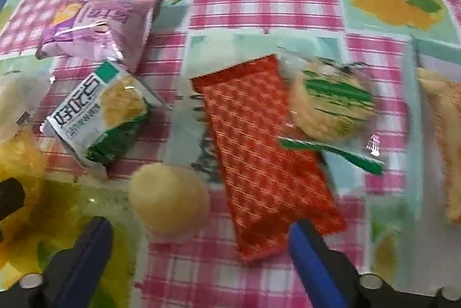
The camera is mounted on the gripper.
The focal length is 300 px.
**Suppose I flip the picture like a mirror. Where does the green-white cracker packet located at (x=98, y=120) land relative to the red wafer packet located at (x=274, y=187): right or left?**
right

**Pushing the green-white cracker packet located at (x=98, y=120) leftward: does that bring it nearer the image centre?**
no

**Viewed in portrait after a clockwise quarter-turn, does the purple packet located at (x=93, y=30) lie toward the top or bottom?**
top

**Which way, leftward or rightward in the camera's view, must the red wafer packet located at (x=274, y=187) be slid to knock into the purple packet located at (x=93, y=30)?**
leftward

